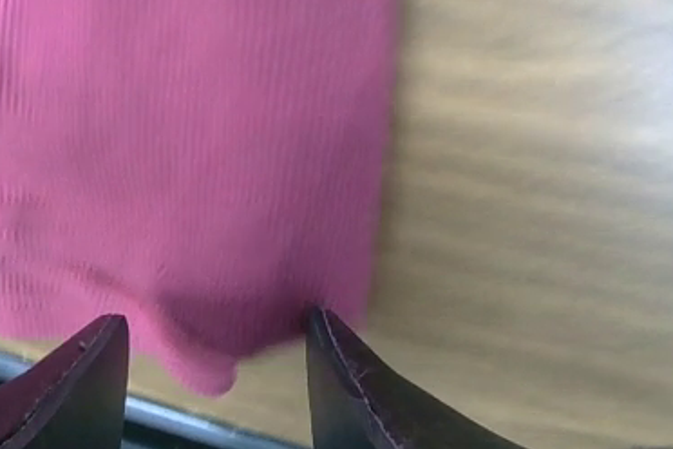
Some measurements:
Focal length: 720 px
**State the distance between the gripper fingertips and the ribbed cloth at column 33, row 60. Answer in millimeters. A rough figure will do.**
My estimate: 69 mm.

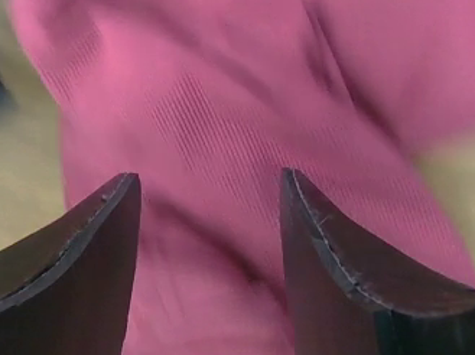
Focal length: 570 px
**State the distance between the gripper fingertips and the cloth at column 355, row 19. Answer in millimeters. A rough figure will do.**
My estimate: 99 mm.

